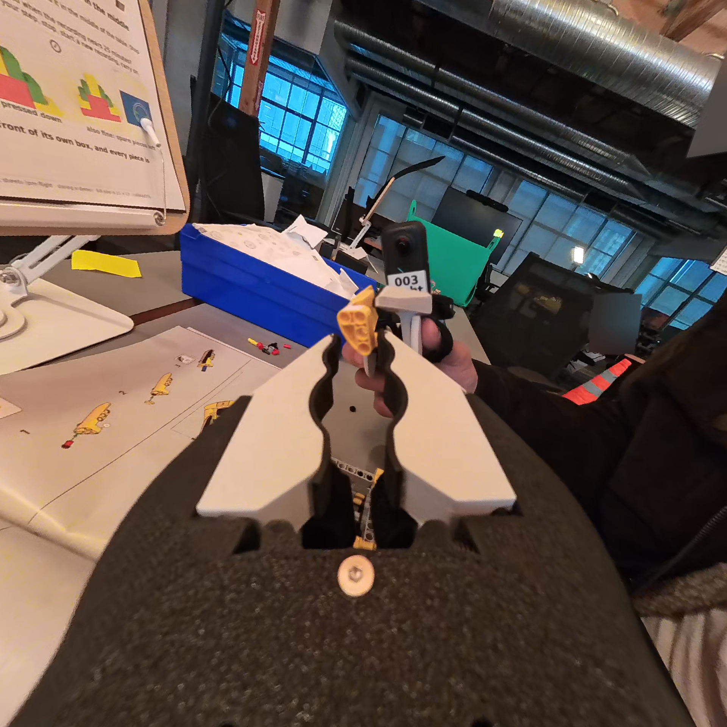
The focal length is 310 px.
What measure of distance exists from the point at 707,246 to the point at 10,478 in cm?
761.1

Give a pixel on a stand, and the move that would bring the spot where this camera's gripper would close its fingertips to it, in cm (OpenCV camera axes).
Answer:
(68, 322), offset (-31.0, -2.9, 16.8)

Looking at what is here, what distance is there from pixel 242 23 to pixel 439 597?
6.69m

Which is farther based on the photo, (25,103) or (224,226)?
(224,226)

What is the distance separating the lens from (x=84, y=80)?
9.44 inches

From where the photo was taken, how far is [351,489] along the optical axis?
24.0cm

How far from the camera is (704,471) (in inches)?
10.14

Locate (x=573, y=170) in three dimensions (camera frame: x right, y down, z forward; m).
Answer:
(3.383, -3.103, 4.906)

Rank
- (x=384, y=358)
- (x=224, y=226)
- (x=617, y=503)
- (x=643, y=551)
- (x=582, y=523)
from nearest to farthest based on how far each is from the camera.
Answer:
1. (x=582, y=523)
2. (x=384, y=358)
3. (x=643, y=551)
4. (x=617, y=503)
5. (x=224, y=226)

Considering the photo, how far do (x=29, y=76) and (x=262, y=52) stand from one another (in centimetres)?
457.3

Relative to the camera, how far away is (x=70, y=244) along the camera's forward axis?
11.59 inches

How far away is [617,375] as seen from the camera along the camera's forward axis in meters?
1.88

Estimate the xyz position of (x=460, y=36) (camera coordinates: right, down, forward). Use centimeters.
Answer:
(119.1, -402.4, 375.4)

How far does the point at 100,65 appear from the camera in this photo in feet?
0.82

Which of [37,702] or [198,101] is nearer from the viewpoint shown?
[37,702]

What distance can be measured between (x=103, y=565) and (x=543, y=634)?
73 mm

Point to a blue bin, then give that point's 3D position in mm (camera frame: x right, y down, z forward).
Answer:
(255,287), at (-159, -113, 450)

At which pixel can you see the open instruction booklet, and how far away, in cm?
[118,413], 24.7 cm

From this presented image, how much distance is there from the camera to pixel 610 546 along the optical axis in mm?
302

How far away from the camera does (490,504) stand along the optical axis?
0.212 ft
